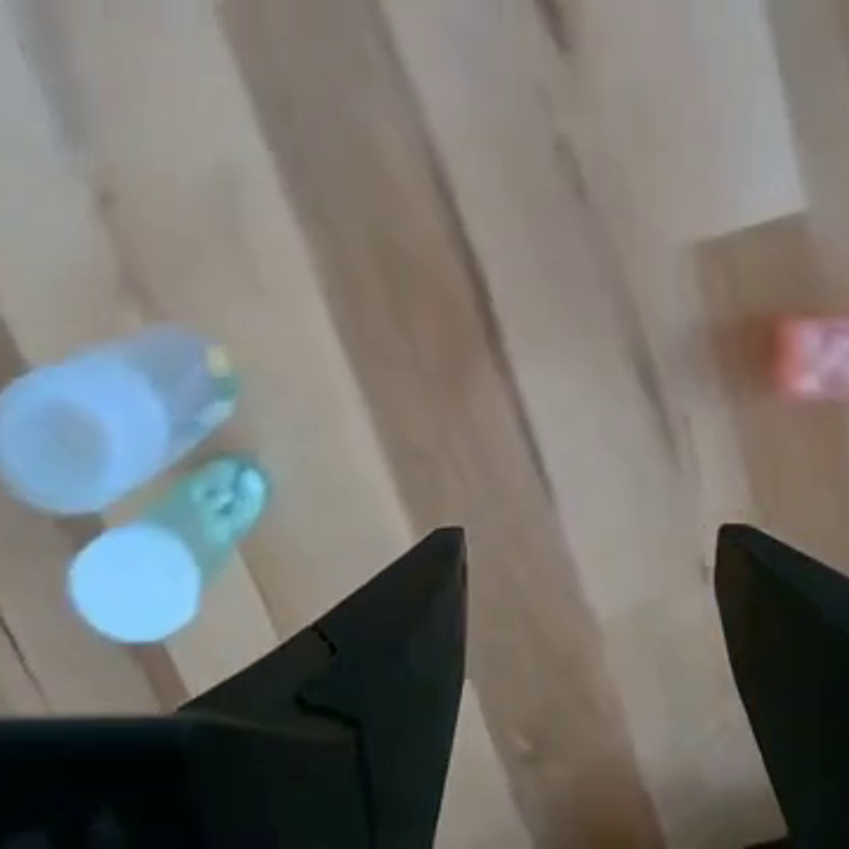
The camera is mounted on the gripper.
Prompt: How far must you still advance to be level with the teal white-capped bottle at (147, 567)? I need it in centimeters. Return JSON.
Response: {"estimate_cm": 5.0}

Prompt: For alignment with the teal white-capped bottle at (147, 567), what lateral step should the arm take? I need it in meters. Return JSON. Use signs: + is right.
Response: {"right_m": -0.095}

